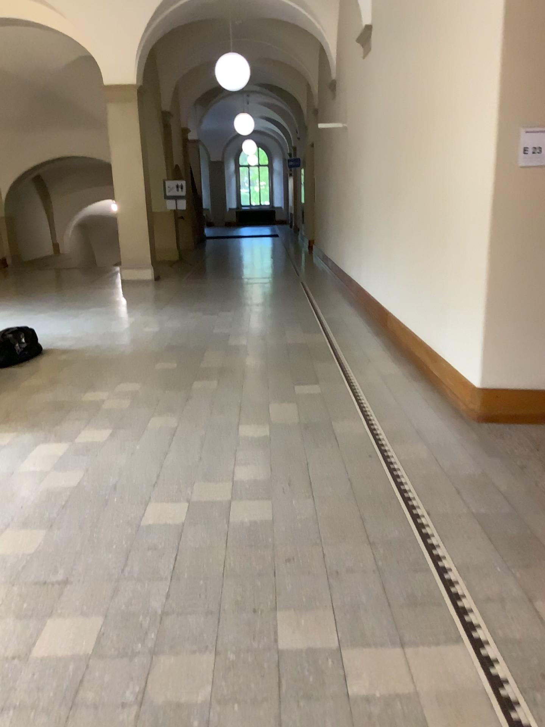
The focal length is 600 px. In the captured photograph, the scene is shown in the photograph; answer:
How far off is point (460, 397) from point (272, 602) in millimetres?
2383

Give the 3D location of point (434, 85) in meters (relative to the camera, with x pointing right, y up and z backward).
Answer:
(1.15, 1.90, -4.23)

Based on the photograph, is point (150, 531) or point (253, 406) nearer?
point (150, 531)

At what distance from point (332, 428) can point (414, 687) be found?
6.72ft

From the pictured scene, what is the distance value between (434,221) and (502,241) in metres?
0.90

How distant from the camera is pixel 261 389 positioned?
14.8 feet

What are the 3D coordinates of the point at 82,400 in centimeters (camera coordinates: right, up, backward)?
(-137, -33, -436)

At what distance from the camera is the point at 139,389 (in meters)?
4.57

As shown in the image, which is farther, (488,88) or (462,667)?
(488,88)

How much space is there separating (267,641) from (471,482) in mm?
1487

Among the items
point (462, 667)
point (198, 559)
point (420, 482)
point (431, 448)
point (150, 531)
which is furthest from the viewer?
point (431, 448)

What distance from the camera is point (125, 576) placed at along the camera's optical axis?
232cm

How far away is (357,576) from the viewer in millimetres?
2295

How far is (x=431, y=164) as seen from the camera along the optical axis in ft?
14.2

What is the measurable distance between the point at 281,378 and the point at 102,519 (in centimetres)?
225

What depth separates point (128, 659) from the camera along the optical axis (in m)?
1.90

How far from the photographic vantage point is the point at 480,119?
3652 millimetres

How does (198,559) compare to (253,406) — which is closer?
(198,559)

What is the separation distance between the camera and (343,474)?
3.15 meters

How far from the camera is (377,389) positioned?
14.6ft

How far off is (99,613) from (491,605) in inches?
54.2

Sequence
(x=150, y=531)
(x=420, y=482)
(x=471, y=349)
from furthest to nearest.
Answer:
(x=471, y=349), (x=420, y=482), (x=150, y=531)

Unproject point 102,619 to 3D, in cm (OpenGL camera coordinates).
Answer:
(-59, -91, -209)
